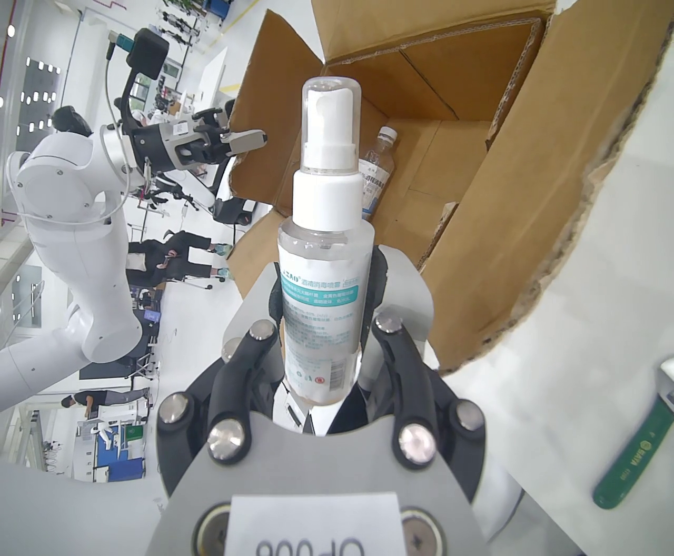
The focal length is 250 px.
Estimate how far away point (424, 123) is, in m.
0.393
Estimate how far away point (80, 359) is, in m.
0.446
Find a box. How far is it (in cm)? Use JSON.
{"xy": [421, 79], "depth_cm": 29.1}
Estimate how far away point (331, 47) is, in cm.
32.1
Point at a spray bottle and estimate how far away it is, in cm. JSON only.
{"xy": [321, 253], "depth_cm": 9.3}
